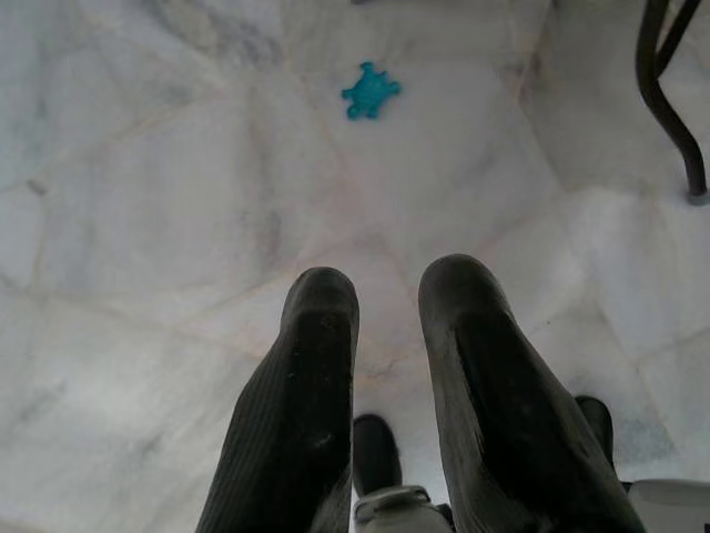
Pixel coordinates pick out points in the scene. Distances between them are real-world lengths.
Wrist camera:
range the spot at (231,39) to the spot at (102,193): 31.3 centimeters
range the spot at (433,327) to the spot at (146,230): 67.9 centimeters
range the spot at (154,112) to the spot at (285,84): 20.8 centimeters
